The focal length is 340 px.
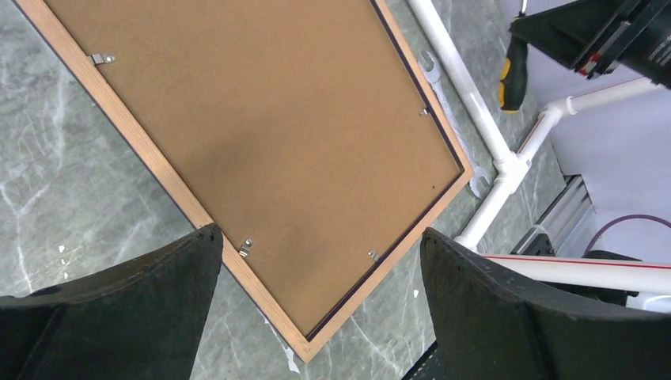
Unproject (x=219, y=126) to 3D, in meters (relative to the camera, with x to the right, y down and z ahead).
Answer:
(-0.107, -0.061, 0.316)

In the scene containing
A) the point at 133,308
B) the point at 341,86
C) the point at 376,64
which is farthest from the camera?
the point at 376,64

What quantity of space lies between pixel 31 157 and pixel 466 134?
50.0 cm

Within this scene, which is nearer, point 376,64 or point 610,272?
point 610,272

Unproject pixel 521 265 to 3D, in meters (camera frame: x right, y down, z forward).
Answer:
(0.198, 0.078, 0.360)

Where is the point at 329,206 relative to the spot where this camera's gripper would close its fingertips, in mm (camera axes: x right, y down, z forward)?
(1, -2, 220)

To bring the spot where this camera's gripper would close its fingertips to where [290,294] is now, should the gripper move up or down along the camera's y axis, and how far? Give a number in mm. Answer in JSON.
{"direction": "down", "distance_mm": 84}

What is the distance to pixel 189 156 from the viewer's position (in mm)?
300

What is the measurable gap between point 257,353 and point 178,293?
0.26m

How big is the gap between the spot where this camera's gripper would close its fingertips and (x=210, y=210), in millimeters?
189

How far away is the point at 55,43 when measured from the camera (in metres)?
0.25

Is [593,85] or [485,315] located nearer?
[485,315]

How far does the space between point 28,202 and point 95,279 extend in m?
0.23

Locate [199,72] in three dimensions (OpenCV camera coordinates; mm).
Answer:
(-123, -109, 309)

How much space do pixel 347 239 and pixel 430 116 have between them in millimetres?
208

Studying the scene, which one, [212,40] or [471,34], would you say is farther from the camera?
[471,34]

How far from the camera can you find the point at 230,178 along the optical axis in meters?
0.32

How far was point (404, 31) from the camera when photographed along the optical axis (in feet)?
1.52

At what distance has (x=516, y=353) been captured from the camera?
0.07m

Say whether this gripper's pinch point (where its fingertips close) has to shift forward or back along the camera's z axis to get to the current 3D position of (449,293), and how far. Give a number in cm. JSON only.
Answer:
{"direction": "back", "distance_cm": 3.9}

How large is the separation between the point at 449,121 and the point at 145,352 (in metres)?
0.47

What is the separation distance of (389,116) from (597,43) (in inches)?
8.28

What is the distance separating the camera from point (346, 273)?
0.37 metres

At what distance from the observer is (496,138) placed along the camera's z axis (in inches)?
19.98

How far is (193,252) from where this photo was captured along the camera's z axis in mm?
118

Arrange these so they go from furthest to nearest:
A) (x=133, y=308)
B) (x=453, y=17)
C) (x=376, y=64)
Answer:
(x=453, y=17) > (x=376, y=64) > (x=133, y=308)

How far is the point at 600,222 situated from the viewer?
0.70 m
